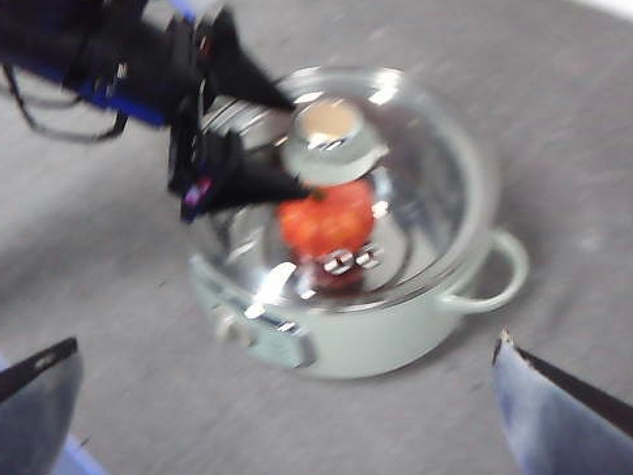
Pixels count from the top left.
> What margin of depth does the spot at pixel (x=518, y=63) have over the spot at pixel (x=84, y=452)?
~22.5 cm
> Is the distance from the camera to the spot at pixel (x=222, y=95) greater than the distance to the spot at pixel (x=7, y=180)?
No
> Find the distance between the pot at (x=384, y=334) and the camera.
~41.4 cm
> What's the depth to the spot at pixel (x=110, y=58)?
~33.3 cm
